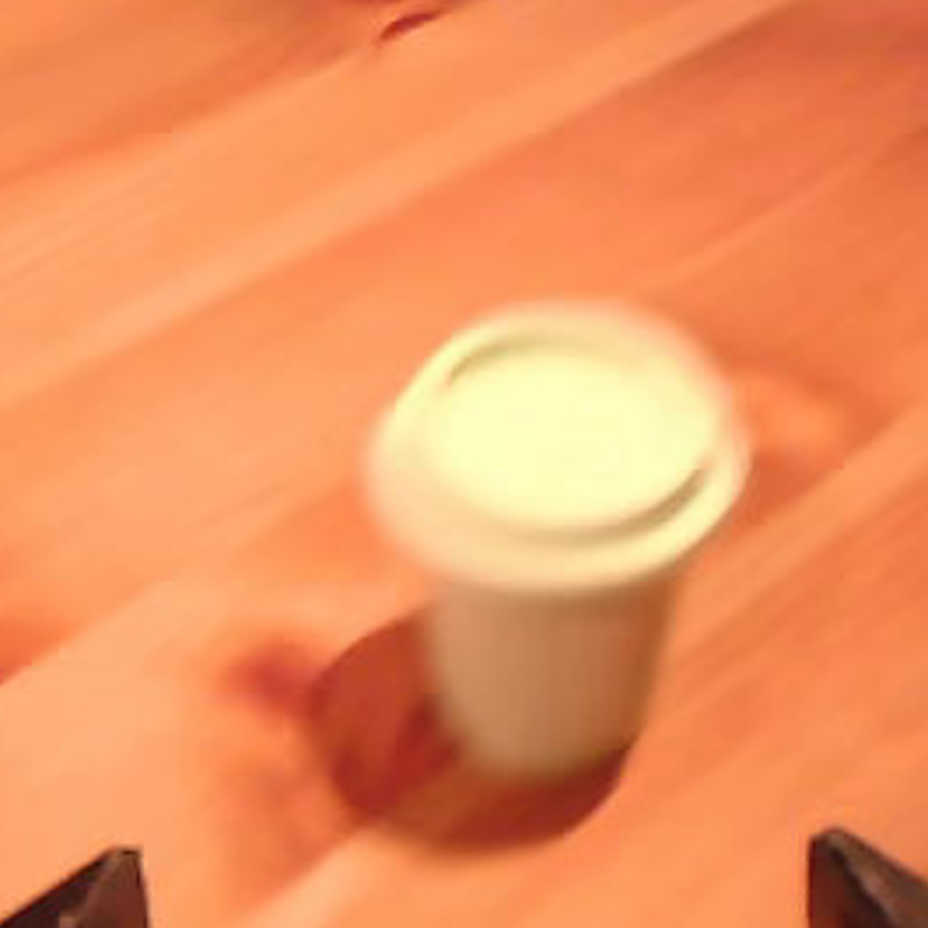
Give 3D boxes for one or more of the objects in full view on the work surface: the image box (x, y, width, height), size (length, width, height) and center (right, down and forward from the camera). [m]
white lidded cup: [368, 301, 381, 476], [0.034, 0.033, 0.043], [0.010, 0.012, 0.169] m

